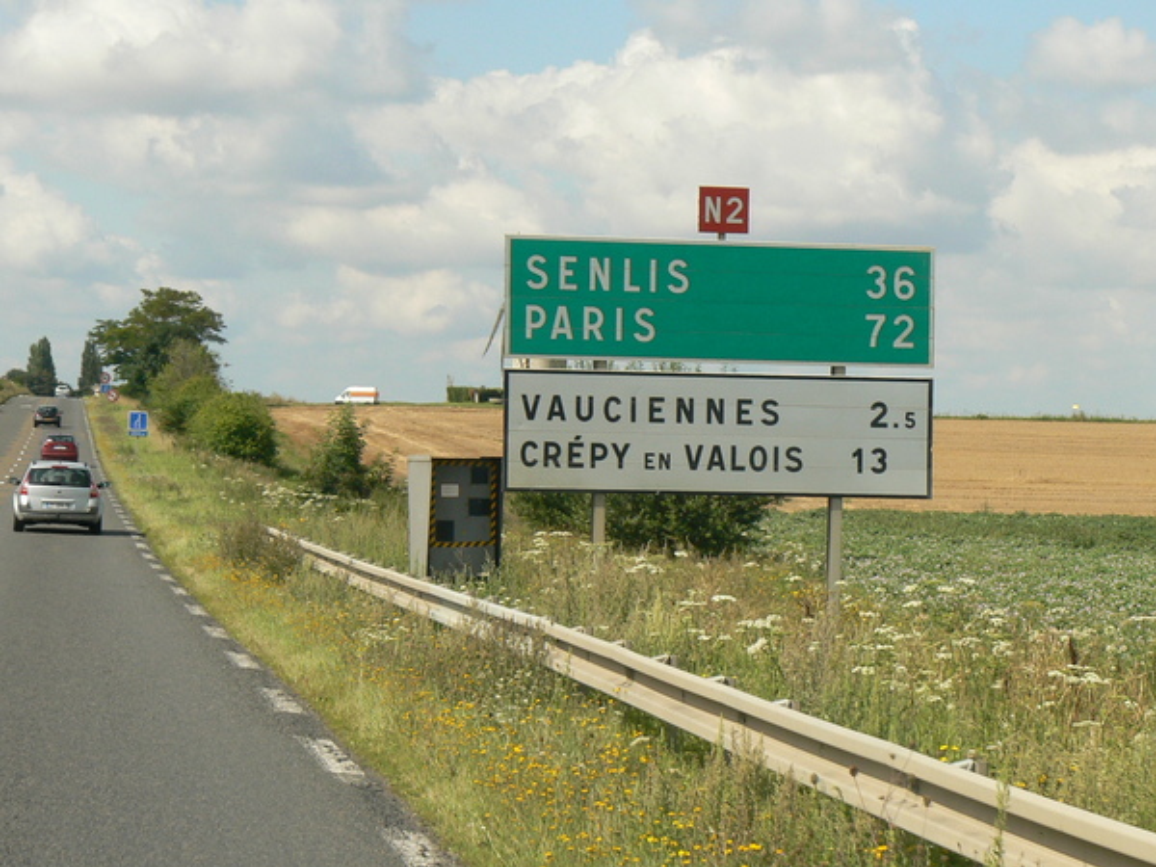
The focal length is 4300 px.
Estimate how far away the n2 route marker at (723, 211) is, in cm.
3340.0
